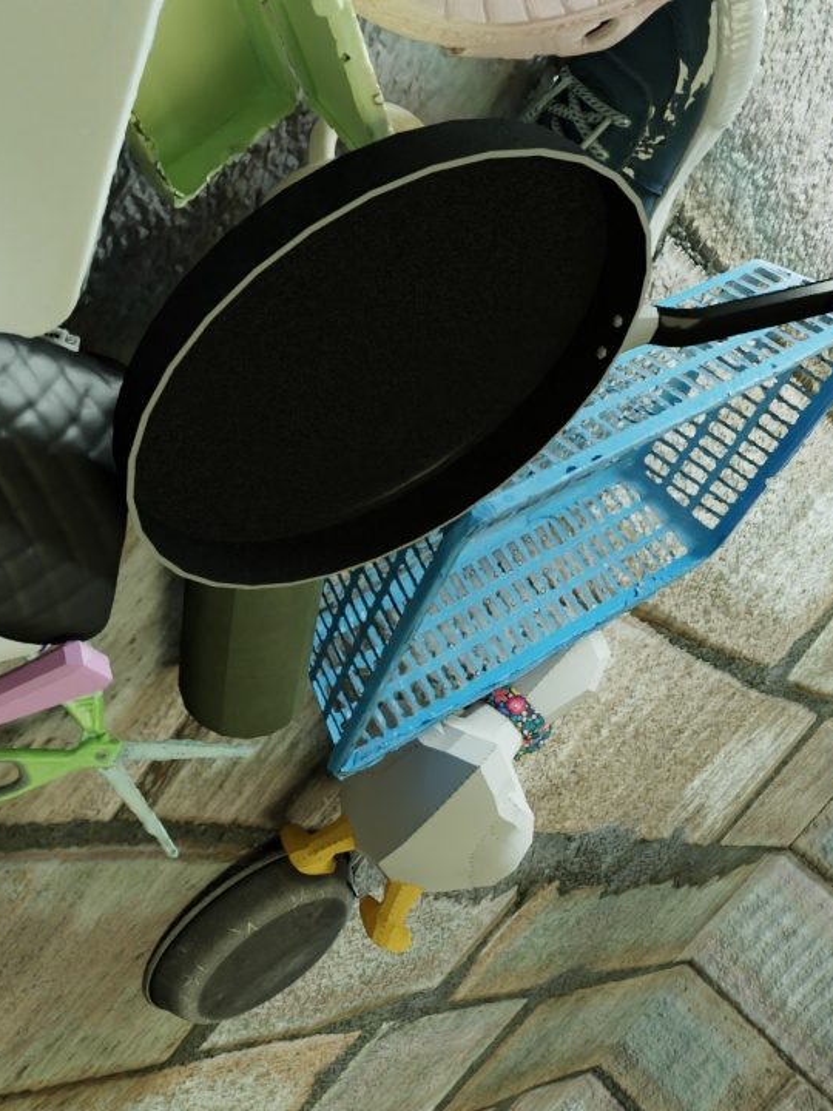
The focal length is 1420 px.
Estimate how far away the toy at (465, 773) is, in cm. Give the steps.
Edge pixels: (294, 866), (606, 640)
Real size ≈ 26.4 cm
Size in pixels = √((606 − 294)² + (866 − 640)²) = 385 px
Distance = focal length × real size / size in pixels = 1420 × 26.4 / 385 = 97.4 cm
